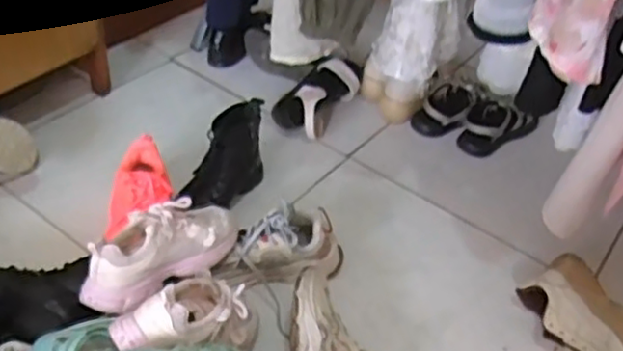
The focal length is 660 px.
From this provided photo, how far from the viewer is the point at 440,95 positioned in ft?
4.523

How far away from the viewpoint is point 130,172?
1.035 meters

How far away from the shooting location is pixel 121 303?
854 mm

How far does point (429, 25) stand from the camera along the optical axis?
95.6 cm

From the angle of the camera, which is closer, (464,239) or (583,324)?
(583,324)

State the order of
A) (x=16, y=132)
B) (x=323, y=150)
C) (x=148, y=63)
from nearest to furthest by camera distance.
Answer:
1. (x=16, y=132)
2. (x=323, y=150)
3. (x=148, y=63)

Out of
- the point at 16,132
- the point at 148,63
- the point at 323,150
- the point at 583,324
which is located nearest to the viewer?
the point at 583,324

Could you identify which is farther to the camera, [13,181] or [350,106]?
[350,106]

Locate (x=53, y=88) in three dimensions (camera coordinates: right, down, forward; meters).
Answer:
(-0.512, -0.173, 1.314)

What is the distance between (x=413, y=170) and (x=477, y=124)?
0.178m

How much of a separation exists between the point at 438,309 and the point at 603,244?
0.307 metres

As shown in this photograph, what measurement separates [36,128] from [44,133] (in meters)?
0.028

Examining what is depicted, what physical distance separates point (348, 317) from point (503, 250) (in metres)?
0.323

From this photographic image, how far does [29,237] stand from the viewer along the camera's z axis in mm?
1010

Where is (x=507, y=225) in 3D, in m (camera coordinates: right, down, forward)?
(0.345, 0.087, 1.162)

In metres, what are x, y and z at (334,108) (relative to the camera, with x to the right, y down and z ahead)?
(0.047, -0.139, 1.370)

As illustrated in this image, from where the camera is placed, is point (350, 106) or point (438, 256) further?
point (350, 106)

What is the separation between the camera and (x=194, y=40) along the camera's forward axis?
4.840ft

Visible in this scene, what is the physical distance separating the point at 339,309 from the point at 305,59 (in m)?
0.441

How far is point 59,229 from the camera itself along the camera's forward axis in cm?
104.0

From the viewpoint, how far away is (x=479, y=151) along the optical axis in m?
1.342

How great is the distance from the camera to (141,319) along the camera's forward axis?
2.547 feet

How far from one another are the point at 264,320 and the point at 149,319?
0.781ft
